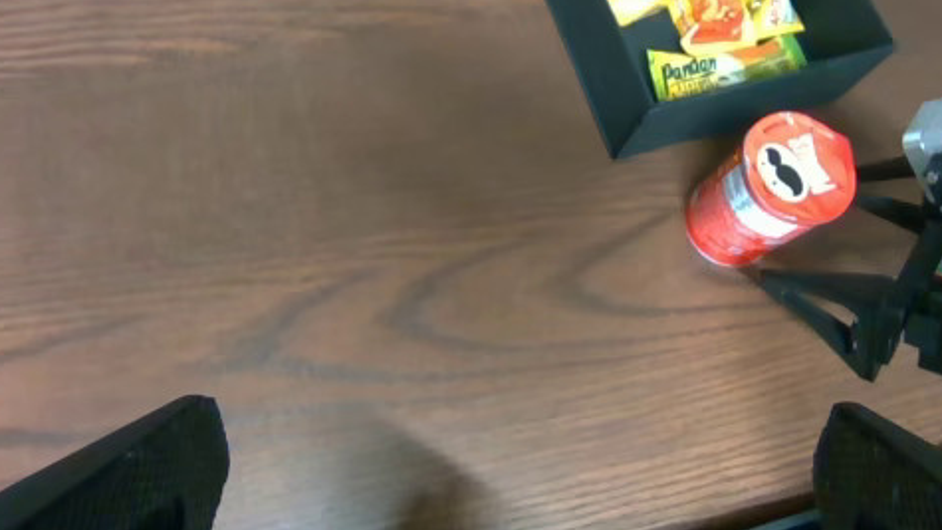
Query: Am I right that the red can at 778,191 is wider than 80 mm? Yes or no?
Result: No.
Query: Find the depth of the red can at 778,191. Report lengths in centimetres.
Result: Maybe 36.9 cm.
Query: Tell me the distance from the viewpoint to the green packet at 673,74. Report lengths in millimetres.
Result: It's 476 mm away.
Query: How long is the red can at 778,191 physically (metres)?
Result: About 0.113 m.
